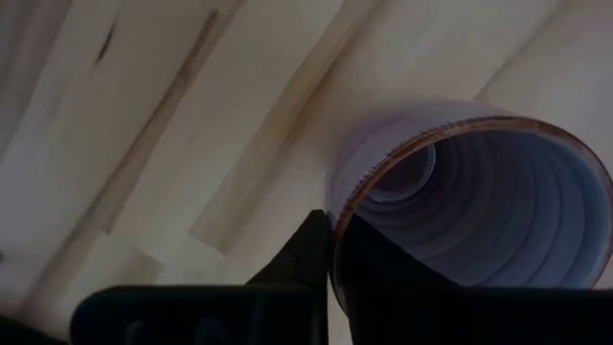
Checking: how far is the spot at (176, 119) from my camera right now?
Approximately 17.8 cm.
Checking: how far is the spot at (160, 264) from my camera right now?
Approximately 21.0 cm.
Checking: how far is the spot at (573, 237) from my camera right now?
Approximately 10.3 cm.
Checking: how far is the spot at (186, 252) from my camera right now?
Approximately 20.7 cm.
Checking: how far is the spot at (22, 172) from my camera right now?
Approximately 18.5 cm.
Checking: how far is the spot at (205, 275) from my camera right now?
Approximately 21.4 cm.
